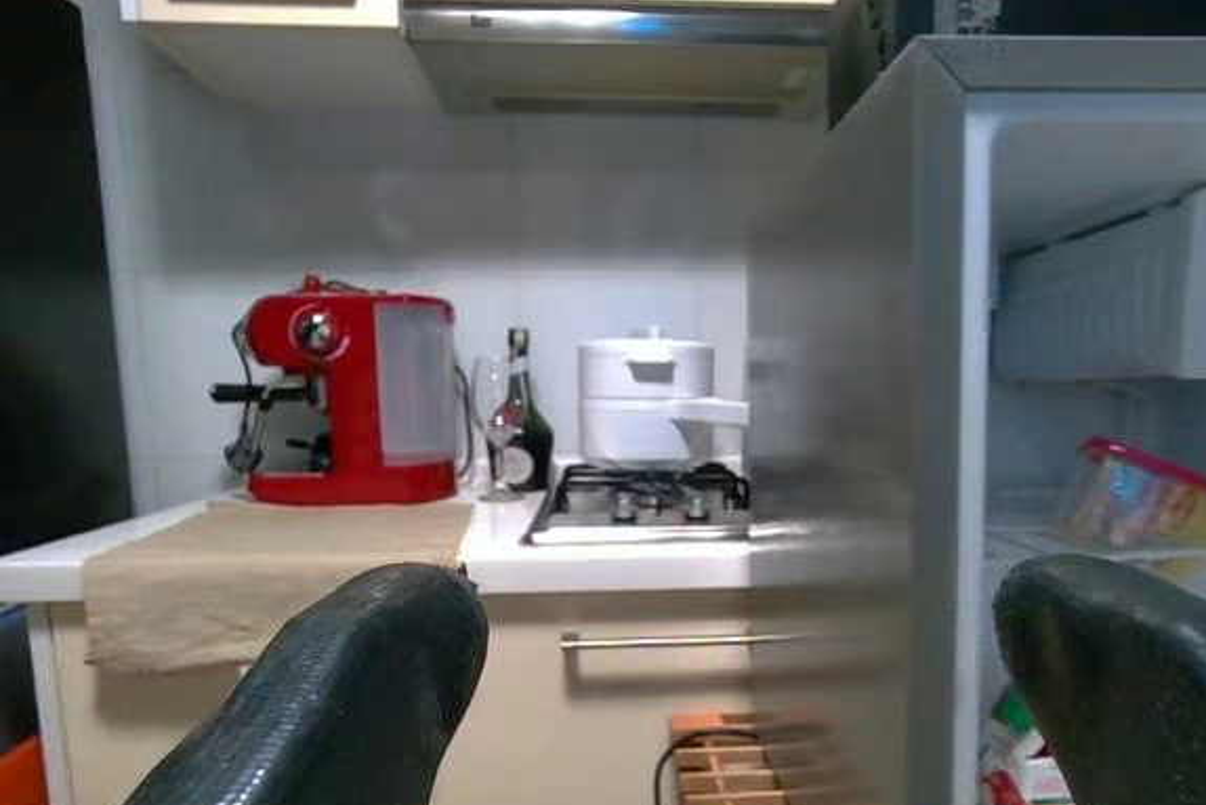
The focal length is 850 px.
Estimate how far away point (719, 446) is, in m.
1.093
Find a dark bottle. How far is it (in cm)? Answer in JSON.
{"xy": [526, 457], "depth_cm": 113.0}
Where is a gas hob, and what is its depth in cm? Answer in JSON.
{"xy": [595, 505], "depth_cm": 93.1}
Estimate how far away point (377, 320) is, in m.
1.004
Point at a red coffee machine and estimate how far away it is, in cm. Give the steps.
Position in the image: (362, 354)
Edge pixels: (211, 389), (452, 389)
Size in pixels = 452 - 211 = 241 px
Physical size ~ 30.4 cm
Depth = focal length * physical size / size in pixels = 850 * 30.4 / 241 = 107.2 cm
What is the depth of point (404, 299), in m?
1.017
